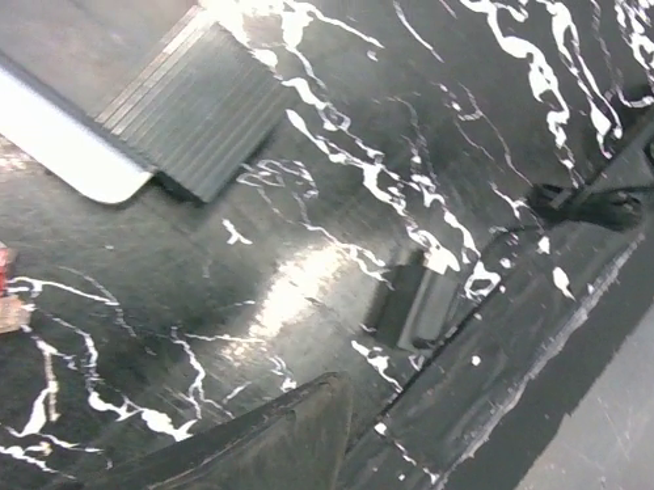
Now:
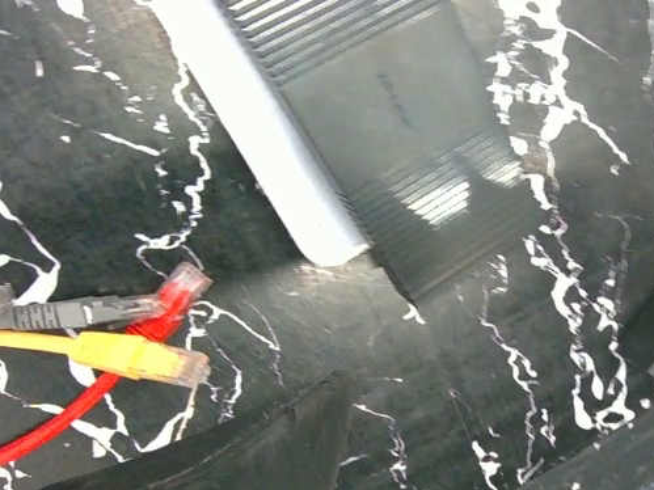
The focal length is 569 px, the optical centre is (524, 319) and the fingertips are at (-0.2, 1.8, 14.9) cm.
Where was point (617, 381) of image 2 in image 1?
[468, 250]
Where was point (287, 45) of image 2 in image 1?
out of view
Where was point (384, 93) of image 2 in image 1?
[78, 13]
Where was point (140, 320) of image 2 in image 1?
out of view
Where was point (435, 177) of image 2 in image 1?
[168, 81]
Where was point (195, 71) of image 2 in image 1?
out of view
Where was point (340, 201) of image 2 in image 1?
[96, 134]
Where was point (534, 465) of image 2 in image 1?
[423, 349]
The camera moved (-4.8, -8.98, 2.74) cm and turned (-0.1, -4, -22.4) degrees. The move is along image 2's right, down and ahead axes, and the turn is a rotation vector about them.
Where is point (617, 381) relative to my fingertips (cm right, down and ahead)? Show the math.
Match in image 1: (468, 250)
Lens distortion: small
Corrected for the turn = (468, 250) rotated by (0.1, 4, 22.4) degrees = (537, 241)
Shift in y = 241 - 381 = -140 px
Pixels from centre = 241 - 319 = -78 px
Depth = (focal length * move down - pixels from centre * move ahead) / shift = (569 * (-8.98) - (-78) * 2.74) / (-140) = (-5109.62 - (-213.72)) / (-140) = -4895.9 / (-140) = 35.0 cm
Right of the camera = (x - centre x) * depth / focal length = (617 - 524) * 35.0 / 569 = 5.7 cm
Down from the camera = (y - centre y) * depth / focal length = (381 - 319) * 35.0 / 569 = 3.8 cm
From the fingertips = (right, down, depth) - fingertips = (5.7, 3.8, 35.0) - (-0.2, 1.8, 14.9) = (5.9, 2.0, 20.1) cm
Is that point where the fingertips would close? no
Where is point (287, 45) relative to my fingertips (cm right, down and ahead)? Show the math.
Match in image 1: out of view, so can't triangulate
Estimated depth: about 17.3 cm
Right of the camera: about -7.3 cm
Down from the camera: about -8.5 cm
From the fingertips = (right, down, depth) - fingertips = (-7.3, -8.5, 17.3) - (-0.2, 1.8, 14.9) = (-7.1, -10.3, 2.4) cm
Is that point where the fingertips would close? no
